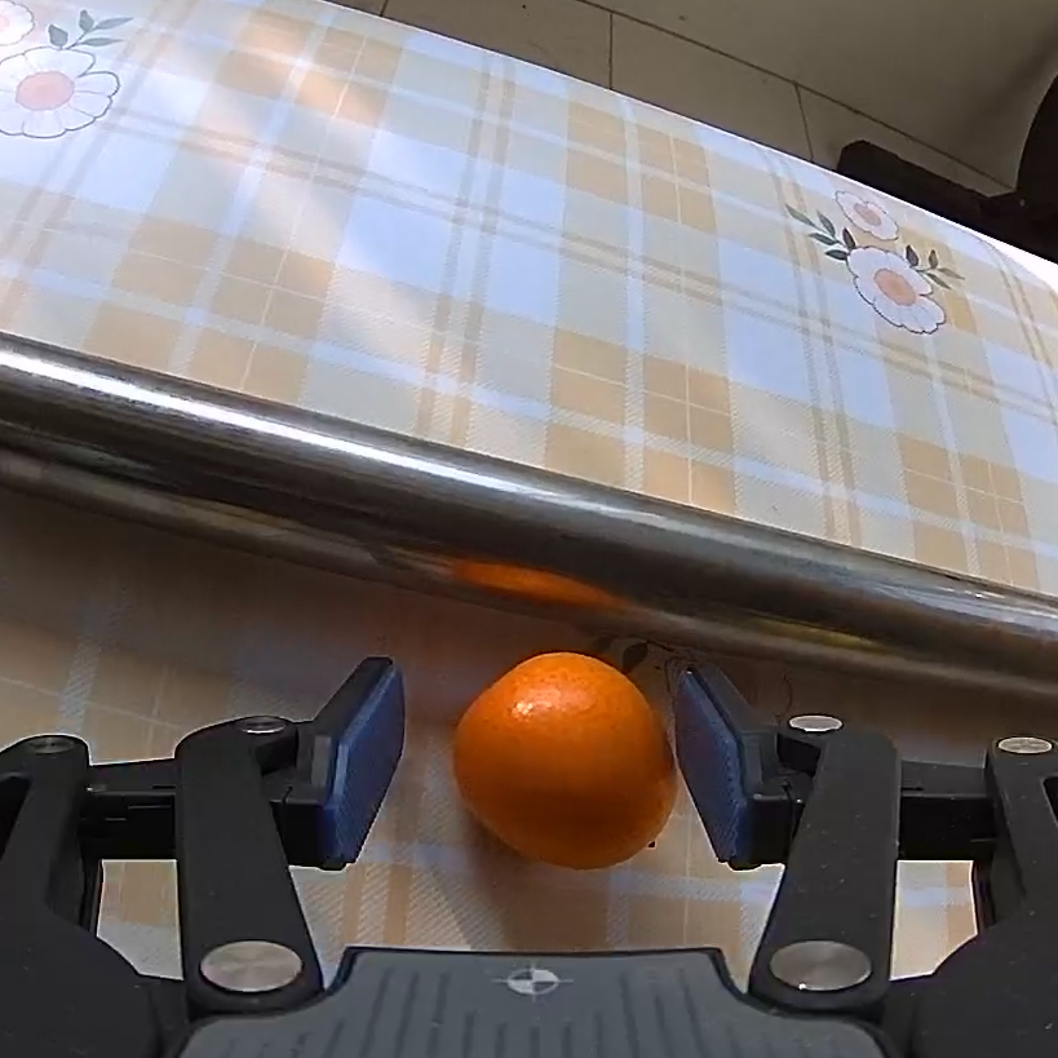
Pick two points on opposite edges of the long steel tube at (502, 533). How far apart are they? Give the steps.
True size ≈ 2.5 cm
Edges: (487, 597), (520, 465)
Size in the image = √((520 - 487)² + (597 - 465)²) = 136 px
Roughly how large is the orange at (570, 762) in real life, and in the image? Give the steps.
True size ≈ 3.4 cm
Edges: (497, 836), (640, 693)
Size in the image = √((640 - 497)² + (836 - 693)²) = 202 px
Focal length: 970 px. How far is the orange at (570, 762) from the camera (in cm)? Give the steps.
Depth = focal length · true size / size in the image = 970 · 3.4 / 202 = 16.3 cm
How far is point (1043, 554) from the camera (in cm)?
26.4
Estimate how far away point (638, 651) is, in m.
0.201
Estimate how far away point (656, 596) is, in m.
0.184
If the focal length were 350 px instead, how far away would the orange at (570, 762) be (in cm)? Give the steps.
Depth = focal length · true size / size in the image = 350 · 3.4 / 202 = 5.9 cm
